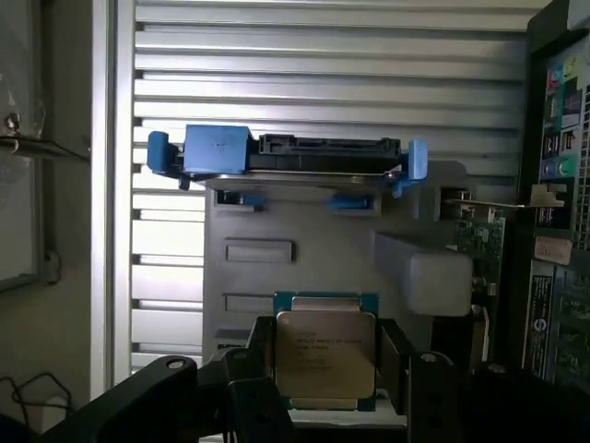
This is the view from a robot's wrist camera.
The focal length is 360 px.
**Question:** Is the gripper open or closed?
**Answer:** The gripper is closed on the chip.

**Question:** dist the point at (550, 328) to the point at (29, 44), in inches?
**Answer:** roughly 54 inches

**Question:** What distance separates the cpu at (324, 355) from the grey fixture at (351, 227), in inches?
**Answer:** roughly 7 inches

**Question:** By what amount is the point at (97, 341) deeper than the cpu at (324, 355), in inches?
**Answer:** roughly 7 inches

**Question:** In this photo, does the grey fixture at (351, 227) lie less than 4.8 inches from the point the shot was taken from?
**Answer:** no

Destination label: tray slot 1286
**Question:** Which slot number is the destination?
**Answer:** The destination is tray slot 1286.

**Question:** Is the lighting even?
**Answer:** No, the slatted surface is bright in places while the bottom of the image is dark.

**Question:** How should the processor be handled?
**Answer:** By its edges, avoiding the contacts

